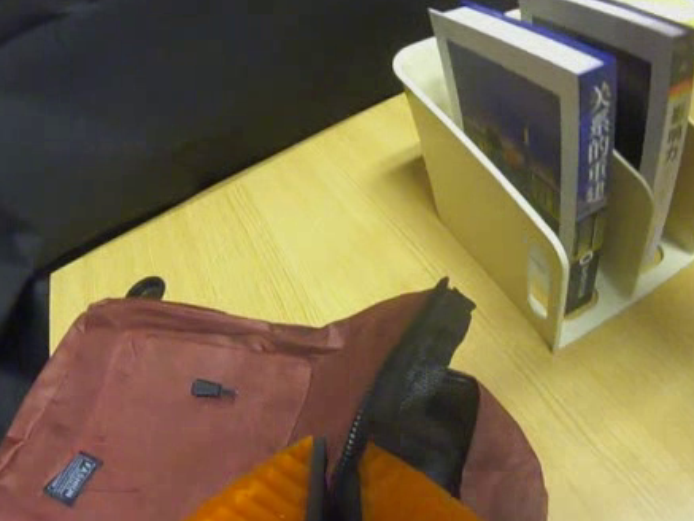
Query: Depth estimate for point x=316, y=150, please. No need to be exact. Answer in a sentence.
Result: Relative to the camera, point x=316, y=150 sits at a depth of 65 centimeters.
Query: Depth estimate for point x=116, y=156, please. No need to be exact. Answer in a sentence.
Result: Relative to the camera, point x=116, y=156 sits at a depth of 52 centimeters.
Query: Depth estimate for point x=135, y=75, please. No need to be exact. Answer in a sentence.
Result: Relative to the camera, point x=135, y=75 sits at a depth of 46 centimeters.
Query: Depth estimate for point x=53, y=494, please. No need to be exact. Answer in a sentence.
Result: Relative to the camera, point x=53, y=494 sits at a depth of 27 centimeters.
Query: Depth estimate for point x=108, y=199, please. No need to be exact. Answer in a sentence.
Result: Relative to the camera, point x=108, y=199 sits at a depth of 56 centimeters.
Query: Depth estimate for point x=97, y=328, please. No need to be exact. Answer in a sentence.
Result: Relative to the camera, point x=97, y=328 sits at a depth of 38 centimeters.
